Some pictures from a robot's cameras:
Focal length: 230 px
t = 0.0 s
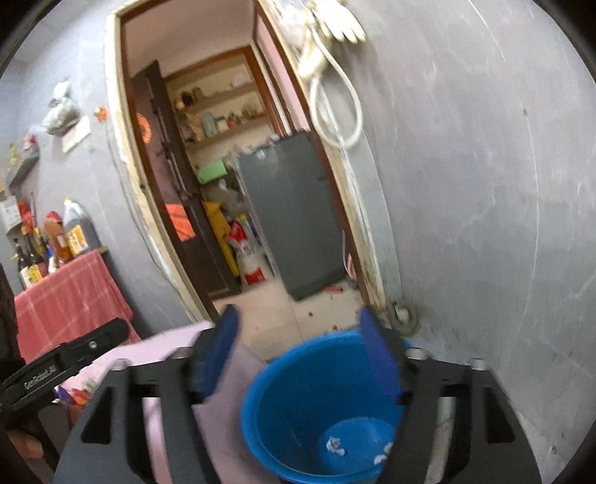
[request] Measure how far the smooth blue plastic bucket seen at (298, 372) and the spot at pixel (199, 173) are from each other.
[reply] about 172.8 cm
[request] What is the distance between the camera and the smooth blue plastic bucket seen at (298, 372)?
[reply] about 36.3 cm
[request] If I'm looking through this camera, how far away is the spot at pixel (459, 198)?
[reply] about 43.5 cm
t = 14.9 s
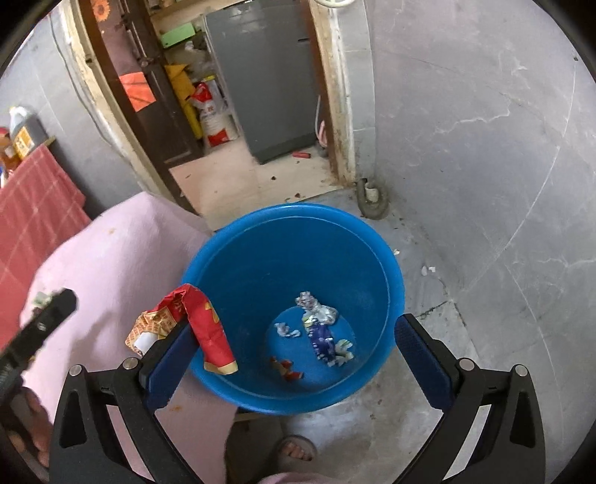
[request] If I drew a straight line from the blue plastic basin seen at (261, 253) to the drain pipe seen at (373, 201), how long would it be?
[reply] about 60.2 cm
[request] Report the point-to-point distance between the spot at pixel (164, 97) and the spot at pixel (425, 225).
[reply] about 151.0 cm
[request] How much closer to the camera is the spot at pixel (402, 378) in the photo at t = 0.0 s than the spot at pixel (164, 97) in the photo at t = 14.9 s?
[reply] 92.5 cm
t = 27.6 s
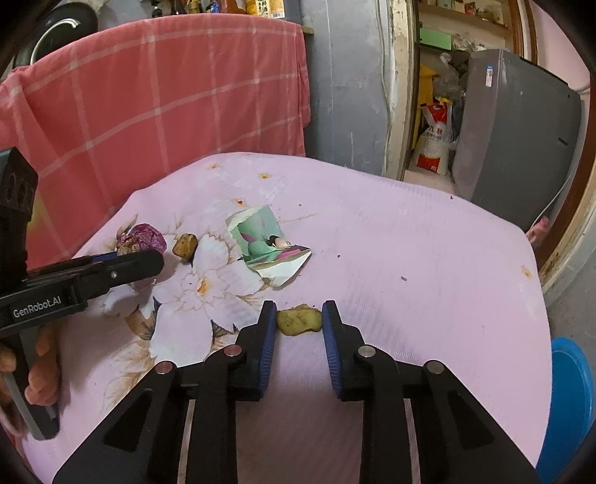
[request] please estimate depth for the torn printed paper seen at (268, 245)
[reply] about 16.0 cm
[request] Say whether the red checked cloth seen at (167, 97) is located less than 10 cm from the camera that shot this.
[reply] no
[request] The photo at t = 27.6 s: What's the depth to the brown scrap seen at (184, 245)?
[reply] about 15.8 cm
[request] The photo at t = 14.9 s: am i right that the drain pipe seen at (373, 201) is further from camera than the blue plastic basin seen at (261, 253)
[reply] yes
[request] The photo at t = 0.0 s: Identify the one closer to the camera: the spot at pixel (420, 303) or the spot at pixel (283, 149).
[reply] the spot at pixel (420, 303)
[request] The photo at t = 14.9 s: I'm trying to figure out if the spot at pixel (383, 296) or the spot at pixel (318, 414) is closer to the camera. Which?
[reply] the spot at pixel (383, 296)
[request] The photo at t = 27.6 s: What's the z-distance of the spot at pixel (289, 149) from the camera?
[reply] about 51.0 cm
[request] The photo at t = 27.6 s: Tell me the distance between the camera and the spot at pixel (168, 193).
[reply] about 22.0 cm
